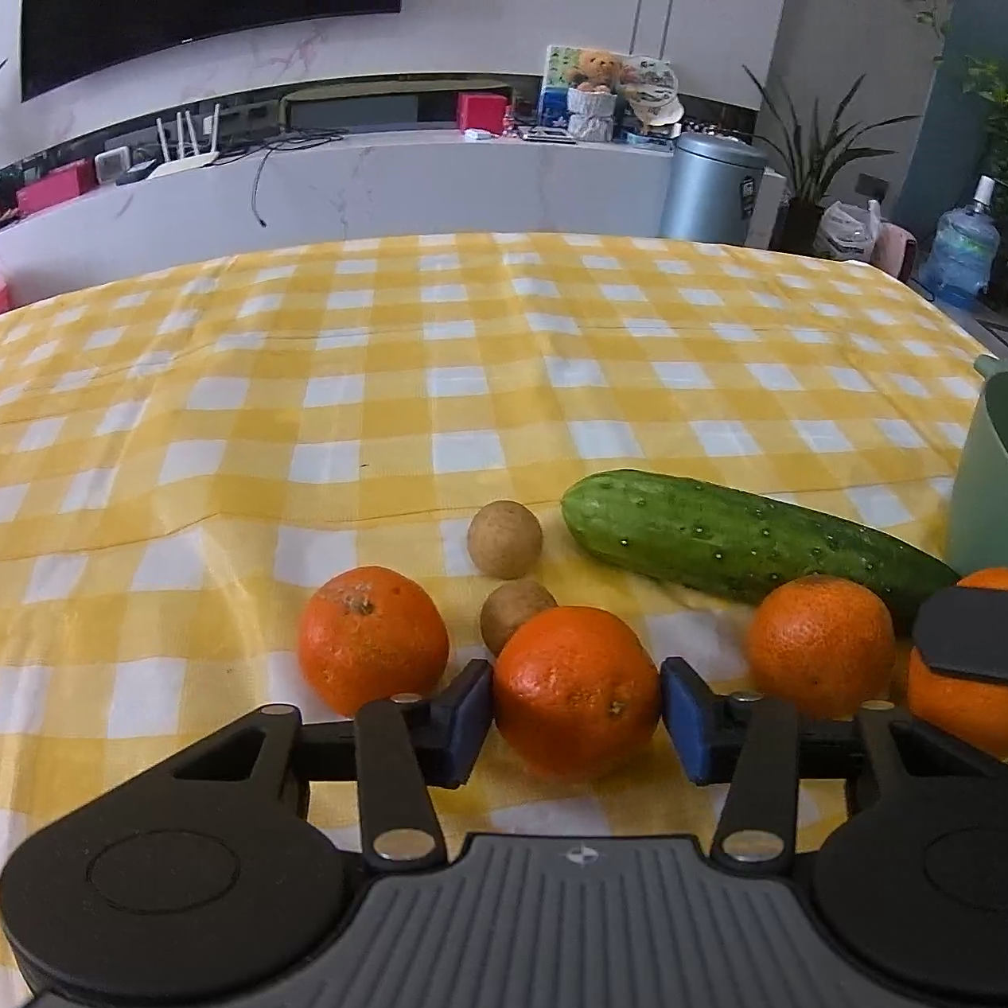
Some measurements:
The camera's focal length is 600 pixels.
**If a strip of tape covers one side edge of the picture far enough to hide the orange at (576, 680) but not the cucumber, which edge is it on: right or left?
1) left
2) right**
1

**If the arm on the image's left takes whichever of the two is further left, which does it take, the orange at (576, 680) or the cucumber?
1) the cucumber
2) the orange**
2

